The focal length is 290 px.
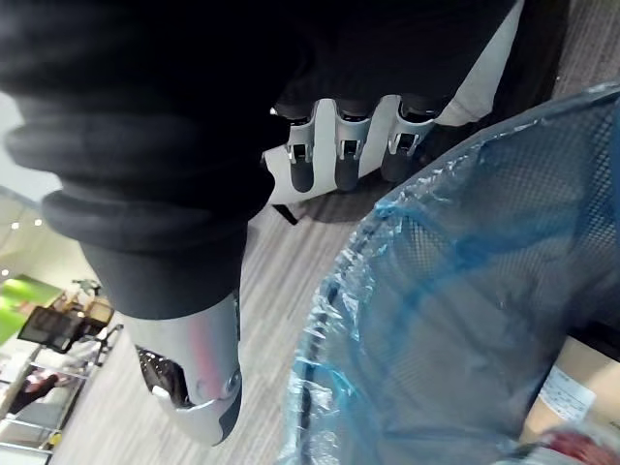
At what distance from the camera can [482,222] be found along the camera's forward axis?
0.169 m

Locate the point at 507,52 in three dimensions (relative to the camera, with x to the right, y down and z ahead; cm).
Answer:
(22.2, -20.9, 31.4)

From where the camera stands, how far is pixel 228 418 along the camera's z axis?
0.366 feet

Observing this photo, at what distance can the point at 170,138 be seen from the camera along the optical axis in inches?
1.63

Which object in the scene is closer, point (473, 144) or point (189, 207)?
point (189, 207)

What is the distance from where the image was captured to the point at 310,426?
14.4cm

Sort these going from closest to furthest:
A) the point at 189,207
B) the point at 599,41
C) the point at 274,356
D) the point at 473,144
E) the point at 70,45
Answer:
the point at 70,45, the point at 189,207, the point at 473,144, the point at 599,41, the point at 274,356

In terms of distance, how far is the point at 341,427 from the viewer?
14.8cm

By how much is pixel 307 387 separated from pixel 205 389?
67 millimetres

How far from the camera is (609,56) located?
427 mm

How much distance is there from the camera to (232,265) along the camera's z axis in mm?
68

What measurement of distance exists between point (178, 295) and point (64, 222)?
2.6 centimetres

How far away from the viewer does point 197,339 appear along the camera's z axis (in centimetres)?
7.5

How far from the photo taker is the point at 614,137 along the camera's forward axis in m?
0.127

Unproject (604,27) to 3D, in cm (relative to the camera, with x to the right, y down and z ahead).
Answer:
(49.2, -35.4, 45.1)

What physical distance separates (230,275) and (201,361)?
0.109ft

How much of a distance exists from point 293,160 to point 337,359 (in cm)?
11.1

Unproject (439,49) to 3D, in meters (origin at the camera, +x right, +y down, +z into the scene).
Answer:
(0.024, -0.034, 0.051)

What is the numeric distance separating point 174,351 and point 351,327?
0.342ft

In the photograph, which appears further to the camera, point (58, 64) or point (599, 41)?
point (599, 41)

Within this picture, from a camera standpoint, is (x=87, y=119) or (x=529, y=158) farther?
(x=529, y=158)

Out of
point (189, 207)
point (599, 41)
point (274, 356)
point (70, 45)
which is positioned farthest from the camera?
point (274, 356)

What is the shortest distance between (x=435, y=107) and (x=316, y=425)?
155 mm
